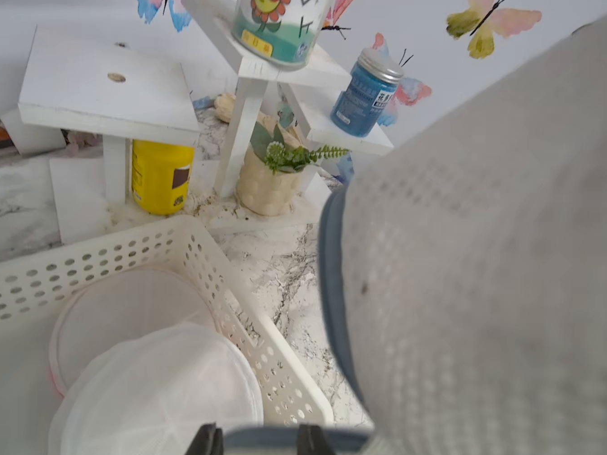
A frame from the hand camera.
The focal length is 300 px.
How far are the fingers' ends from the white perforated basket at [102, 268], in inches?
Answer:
Approximately 10.5 inches.
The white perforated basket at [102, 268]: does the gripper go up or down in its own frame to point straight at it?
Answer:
Down.
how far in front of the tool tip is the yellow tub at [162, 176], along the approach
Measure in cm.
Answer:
Approximately 30.9 centimetres.
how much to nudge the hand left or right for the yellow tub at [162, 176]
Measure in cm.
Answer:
Left: 11.6 centimetres.
